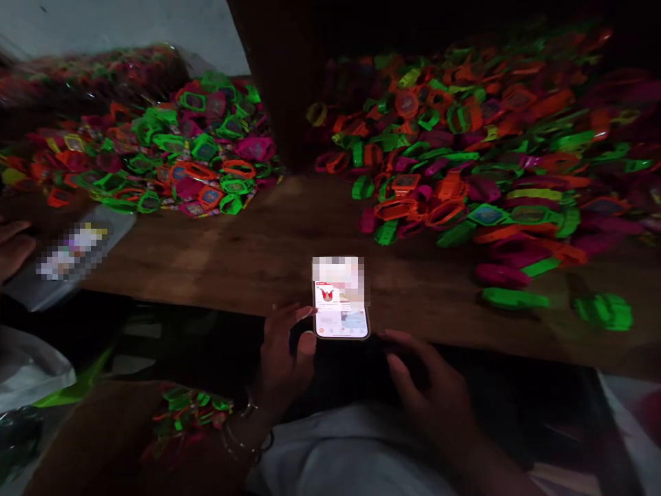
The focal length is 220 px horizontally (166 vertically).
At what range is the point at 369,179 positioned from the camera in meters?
0.400

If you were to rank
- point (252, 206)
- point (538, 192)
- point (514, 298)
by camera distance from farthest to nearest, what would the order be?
point (252, 206) > point (538, 192) > point (514, 298)

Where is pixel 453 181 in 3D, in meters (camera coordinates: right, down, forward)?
(0.172, -0.125, 0.336)

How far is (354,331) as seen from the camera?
0.954 ft

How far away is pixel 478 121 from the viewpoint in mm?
405

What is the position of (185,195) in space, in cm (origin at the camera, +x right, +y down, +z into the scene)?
(-26.1, -12.6, 35.8)

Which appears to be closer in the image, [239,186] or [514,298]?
[514,298]

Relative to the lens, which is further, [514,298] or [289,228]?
[289,228]

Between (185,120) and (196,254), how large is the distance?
33.3cm

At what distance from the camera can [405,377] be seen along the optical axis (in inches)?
9.35

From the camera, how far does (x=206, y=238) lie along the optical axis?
0.375 m

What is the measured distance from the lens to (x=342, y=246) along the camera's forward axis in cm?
36.2

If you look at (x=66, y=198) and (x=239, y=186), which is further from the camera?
(x=66, y=198)

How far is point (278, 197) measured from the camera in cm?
41.7

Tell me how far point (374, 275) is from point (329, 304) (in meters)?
0.090

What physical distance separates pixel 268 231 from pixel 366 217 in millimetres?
170

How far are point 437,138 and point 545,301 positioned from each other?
15.51 inches

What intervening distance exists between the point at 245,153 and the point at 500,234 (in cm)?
42.3

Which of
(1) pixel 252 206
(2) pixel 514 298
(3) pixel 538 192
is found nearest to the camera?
(2) pixel 514 298

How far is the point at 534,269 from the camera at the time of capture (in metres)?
0.317

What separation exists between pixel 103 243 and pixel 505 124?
785 millimetres

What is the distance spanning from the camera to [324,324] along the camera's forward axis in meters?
0.294

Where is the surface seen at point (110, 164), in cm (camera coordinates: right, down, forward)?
(-45.7, -23.3, 39.2)
